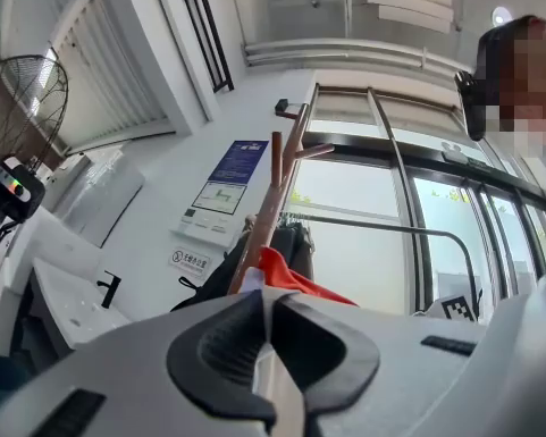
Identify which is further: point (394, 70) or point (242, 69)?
point (242, 69)

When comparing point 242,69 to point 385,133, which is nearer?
point 385,133

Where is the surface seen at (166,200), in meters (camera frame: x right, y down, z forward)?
(-0.746, -0.120, 1.070)

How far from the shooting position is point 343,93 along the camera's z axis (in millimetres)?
2492

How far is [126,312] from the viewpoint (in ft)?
2.261

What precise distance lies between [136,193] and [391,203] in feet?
6.835

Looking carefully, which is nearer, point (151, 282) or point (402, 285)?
point (151, 282)

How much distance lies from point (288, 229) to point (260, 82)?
2727 mm

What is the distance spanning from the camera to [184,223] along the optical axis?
906 mm

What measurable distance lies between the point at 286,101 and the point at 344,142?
0.691 meters

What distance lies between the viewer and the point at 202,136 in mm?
1463

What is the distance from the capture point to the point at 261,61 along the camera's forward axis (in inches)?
98.95

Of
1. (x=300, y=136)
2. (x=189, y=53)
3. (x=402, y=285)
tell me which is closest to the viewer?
(x=300, y=136)

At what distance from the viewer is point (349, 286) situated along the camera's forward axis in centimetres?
95.0

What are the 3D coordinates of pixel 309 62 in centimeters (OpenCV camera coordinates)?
(67.2, -272.5, 230.5)

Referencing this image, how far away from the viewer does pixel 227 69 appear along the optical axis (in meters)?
1.964

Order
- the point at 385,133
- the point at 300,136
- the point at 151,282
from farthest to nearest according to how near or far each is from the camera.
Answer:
1. the point at 385,133
2. the point at 151,282
3. the point at 300,136

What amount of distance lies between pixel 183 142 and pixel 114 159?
689 millimetres

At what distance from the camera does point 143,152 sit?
157.5cm

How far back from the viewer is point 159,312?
0.686 m

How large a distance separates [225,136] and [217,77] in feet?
4.612

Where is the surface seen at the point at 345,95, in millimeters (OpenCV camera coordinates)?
(1303, -2133, 2460)

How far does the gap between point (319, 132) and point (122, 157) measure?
1816 mm
